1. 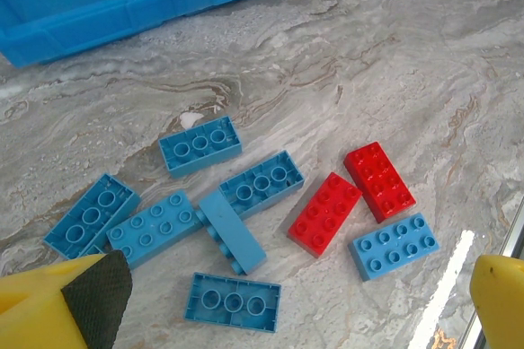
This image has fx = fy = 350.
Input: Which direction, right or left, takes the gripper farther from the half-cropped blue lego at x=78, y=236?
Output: right
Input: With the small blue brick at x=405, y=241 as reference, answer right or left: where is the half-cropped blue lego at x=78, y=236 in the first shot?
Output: left
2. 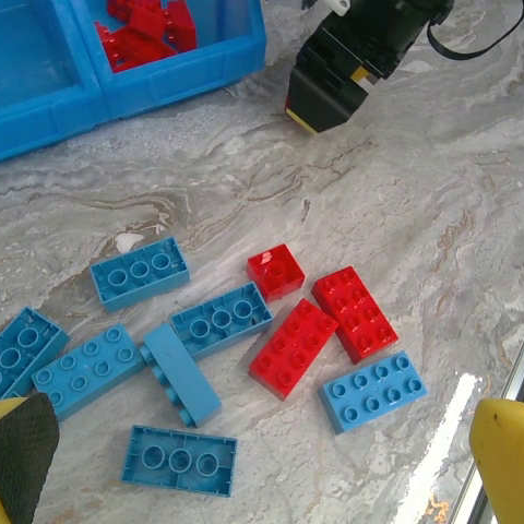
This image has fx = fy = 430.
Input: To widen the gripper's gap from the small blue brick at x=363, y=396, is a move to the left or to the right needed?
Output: left
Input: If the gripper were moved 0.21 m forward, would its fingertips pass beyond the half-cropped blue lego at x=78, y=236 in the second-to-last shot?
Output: yes
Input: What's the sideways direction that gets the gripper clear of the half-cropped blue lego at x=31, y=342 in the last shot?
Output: right
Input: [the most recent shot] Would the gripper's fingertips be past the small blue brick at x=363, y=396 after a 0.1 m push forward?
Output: no
